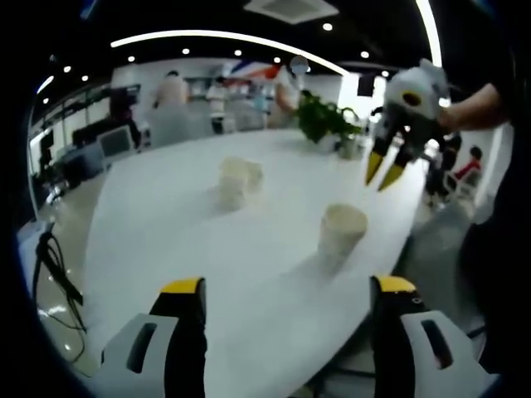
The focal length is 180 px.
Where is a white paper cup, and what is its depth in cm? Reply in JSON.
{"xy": [343, 223], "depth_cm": 26.5}
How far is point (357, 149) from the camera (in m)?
0.850
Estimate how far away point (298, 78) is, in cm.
142.1
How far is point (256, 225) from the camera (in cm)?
36.7
